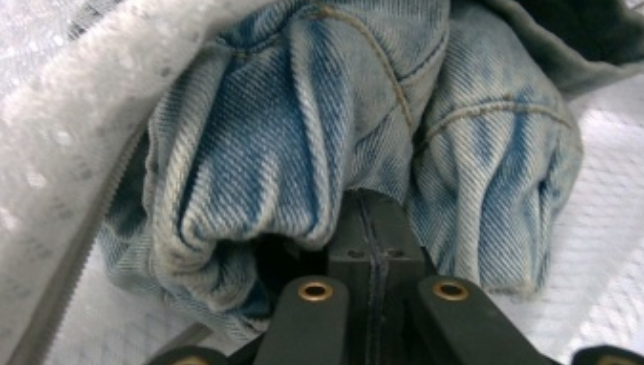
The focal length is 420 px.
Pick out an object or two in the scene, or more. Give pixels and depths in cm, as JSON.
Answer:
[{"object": "jeans", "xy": [310, 115], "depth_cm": 7.9}]

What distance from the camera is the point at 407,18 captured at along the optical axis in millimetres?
97

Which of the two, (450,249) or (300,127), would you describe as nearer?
(300,127)

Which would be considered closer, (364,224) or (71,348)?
(364,224)

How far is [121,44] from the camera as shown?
2.77 inches

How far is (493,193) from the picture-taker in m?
0.108

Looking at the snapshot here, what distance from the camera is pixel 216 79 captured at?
8.1 cm

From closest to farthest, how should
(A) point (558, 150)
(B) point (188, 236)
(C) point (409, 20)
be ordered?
(B) point (188, 236) < (C) point (409, 20) < (A) point (558, 150)

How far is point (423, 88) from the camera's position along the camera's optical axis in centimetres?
10.8

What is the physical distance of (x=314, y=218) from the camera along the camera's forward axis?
0.268 feet

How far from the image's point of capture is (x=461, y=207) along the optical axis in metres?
0.104

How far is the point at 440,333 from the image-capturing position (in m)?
0.063

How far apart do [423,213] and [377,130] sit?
0.032 meters

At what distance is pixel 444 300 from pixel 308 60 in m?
0.051

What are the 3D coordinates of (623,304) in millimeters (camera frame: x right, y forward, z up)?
(103, 140, -42)

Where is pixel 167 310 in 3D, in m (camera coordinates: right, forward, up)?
(-0.048, 0.127, -0.040)

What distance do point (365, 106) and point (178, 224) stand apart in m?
0.047

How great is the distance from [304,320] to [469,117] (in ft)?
0.246
